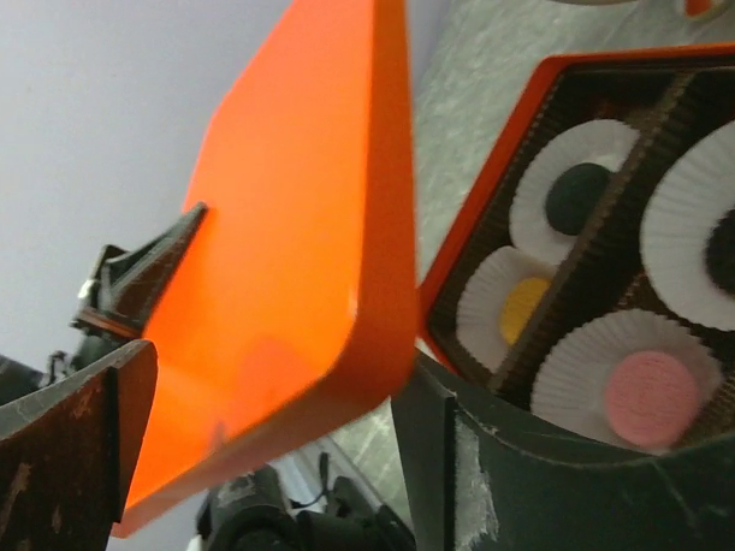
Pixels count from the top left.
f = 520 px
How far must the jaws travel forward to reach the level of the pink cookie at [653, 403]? The approach depth from the fingertips to the pink cookie at [653, 403] is about 3.0cm.
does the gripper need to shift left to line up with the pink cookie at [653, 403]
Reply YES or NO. NO
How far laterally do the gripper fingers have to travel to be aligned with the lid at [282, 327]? The lateral move that lines the hand up with the lid at [282, 327] is 0.3cm right.
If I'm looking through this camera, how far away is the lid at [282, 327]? Measured from the camera, the lid at [282, 327] is 13.3cm away.
